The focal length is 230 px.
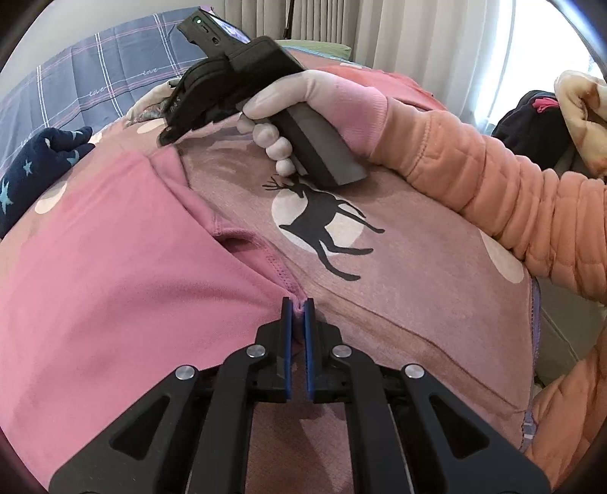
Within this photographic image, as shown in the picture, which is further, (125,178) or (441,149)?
(125,178)

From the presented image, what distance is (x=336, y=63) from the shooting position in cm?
58.3

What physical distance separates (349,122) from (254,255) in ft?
0.393

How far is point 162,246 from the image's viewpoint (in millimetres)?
129

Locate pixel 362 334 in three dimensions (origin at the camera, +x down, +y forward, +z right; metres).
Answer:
(0.044, 0.108, 0.031)

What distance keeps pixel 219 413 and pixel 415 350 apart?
0.321 feet

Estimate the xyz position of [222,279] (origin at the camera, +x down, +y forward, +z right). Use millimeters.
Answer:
(17, 118, -41)

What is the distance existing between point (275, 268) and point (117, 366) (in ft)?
0.353

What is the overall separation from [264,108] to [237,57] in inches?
1.78

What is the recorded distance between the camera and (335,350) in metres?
0.076

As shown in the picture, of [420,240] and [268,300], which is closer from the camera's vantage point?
[268,300]

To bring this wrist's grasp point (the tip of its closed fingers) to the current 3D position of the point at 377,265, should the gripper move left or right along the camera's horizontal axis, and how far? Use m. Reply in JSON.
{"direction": "right", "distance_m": 0.046}

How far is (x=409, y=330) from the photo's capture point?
109 mm

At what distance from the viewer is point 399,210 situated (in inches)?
6.71

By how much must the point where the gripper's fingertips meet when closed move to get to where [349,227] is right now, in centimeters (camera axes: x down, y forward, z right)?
(-4.8, 2.5, 3.3)

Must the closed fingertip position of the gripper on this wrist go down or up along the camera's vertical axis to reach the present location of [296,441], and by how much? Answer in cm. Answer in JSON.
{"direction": "down", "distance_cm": 4.9}

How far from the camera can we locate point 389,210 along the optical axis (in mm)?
170

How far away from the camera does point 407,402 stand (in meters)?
0.054

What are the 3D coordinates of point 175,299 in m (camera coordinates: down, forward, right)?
(0.027, 0.109, -0.066)

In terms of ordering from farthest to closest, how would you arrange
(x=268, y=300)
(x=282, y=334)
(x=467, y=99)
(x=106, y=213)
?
(x=467, y=99)
(x=106, y=213)
(x=268, y=300)
(x=282, y=334)

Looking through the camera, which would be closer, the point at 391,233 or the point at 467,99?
the point at 391,233

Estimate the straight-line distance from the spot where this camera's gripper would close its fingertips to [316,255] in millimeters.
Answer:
32

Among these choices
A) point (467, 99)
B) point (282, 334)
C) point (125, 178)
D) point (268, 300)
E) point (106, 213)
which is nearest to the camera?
point (282, 334)

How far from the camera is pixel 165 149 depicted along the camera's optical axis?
20.7cm

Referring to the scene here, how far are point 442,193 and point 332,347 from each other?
0.171 m

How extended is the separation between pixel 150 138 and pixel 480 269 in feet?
1.266

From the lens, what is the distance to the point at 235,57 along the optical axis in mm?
117
